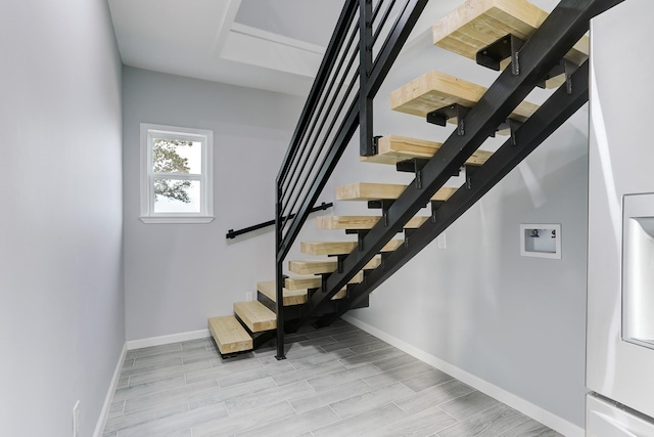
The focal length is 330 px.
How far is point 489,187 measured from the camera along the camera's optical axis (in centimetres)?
183

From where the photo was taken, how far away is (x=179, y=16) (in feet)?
7.83

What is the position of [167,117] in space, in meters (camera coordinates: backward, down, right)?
(-3.26, -1.01, -1.60)

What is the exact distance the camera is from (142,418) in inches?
79.6

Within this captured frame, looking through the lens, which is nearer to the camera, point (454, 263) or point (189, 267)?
point (454, 263)

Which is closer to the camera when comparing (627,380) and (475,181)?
(627,380)

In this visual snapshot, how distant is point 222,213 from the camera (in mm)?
3512

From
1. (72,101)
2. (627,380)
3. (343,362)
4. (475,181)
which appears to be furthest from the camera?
(343,362)

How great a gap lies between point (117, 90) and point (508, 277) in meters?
3.30

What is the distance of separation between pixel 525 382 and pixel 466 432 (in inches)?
20.1

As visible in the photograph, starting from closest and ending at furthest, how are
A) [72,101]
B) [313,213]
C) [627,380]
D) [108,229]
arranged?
1. [627,380]
2. [72,101]
3. [108,229]
4. [313,213]

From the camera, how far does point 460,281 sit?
2.46 m

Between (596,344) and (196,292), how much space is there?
3.37 m

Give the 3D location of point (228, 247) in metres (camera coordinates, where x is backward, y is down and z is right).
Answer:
(-3.55, 0.31, -1.07)

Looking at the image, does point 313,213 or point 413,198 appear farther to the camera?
point 313,213

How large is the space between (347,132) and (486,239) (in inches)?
49.1

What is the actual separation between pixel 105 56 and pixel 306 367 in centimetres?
269

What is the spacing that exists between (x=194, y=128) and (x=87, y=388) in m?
2.51

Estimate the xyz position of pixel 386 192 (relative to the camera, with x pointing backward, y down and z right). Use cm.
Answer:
(-185, -15, 34)

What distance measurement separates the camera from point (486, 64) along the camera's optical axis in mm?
1400

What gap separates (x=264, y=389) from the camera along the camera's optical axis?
7.67 ft

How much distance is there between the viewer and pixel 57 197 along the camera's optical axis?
3.98 ft

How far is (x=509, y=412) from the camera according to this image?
202 cm
